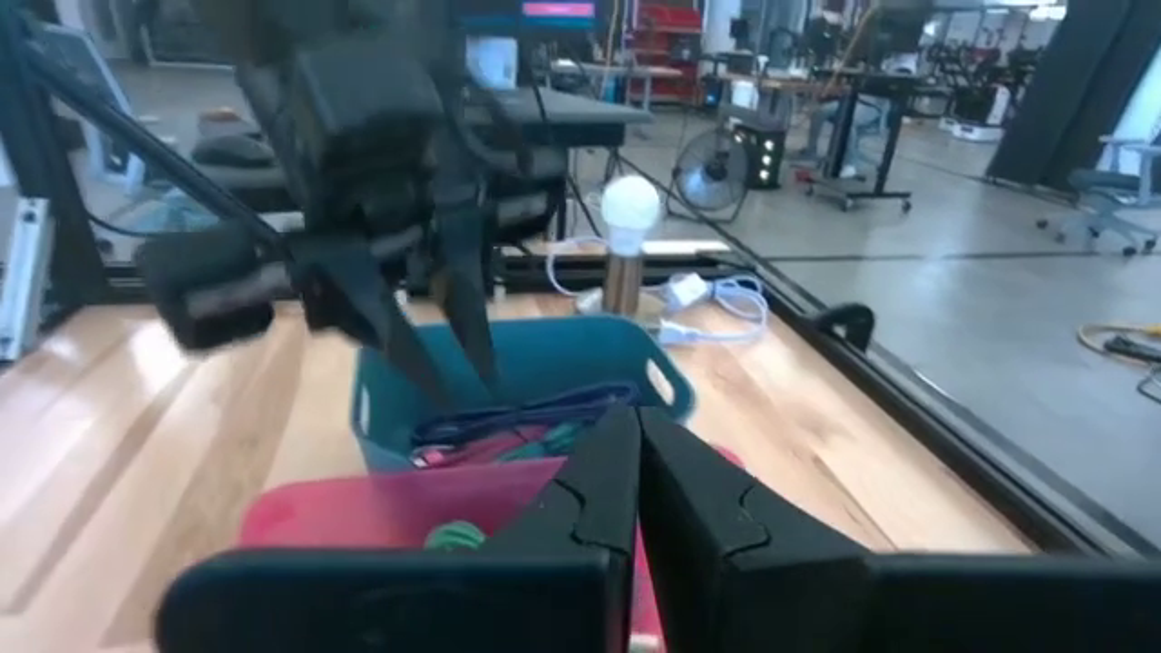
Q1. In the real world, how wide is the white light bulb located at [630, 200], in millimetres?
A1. The real width of the white light bulb located at [630, 200] is roughly 54 mm.

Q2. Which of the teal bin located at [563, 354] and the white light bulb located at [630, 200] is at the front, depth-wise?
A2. In this photo, of the teal bin located at [563, 354] and the white light bulb located at [630, 200], the one closer to the camera is the teal bin.

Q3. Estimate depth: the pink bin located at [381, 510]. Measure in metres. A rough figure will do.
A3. In this image, the depth of the pink bin located at [381, 510] is roughly 0.30 m.

